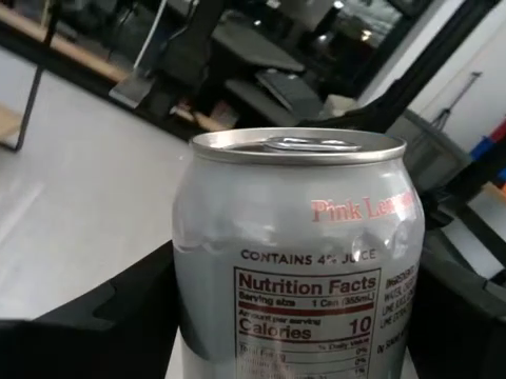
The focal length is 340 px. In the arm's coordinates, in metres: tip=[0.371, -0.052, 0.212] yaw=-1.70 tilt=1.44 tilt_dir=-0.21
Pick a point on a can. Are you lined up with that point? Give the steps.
Can: pixel (298, 215)
Where the gripper would land if lowered straight down: (277, 252)
Offset right in the picture ≈ -0.020 m, after correcting for the viewing angle (in raw pixels, the point is right of the landing spot)
Offset up in the picture ≈ -0.034 m, after correcting for the viewing angle (in raw pixels, the point is above the landing spot)
Picture right, in the arm's axes = (cos(yaw), sin(yaw)) = (cos(-1.70), sin(-1.70)) = (-0.129, -0.992)
Picture up, in the arm's axes = (-sin(yaw), cos(yaw)) = (0.992, -0.129)
Move = offset right · picture right + offset up · picture up = -0.020 · (-0.129, -0.992) + (-0.034) · (0.992, -0.129) = (-0.031, 0.024) m
New position = tip + move = (0.371, -0.052) + (-0.031, 0.024) = (0.340, -0.028) m
Length of the move = √((-0.031)² + 0.024²) = 0.039 m
Lined up (within 0.02 m)? 0.039 ≥ 0.02, so no
